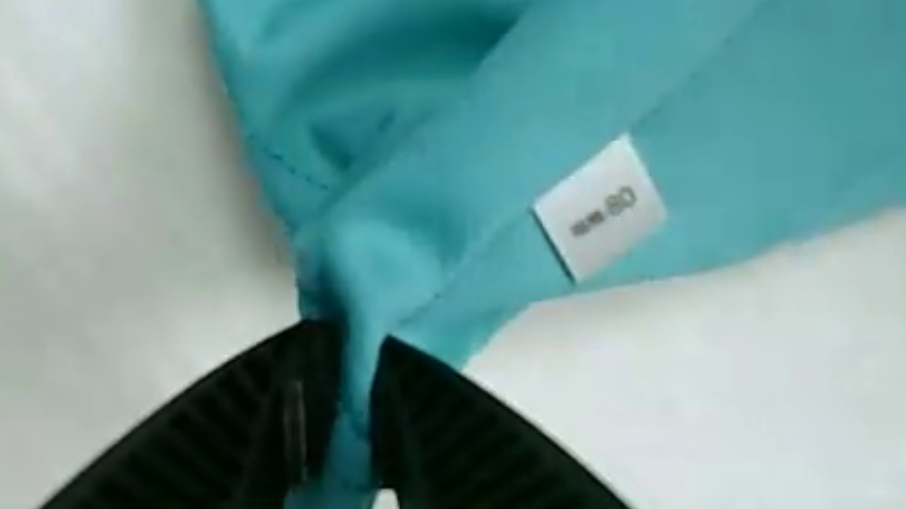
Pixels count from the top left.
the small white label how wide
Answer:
1.7 centimetres.
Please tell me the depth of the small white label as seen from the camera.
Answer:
14.8 centimetres.
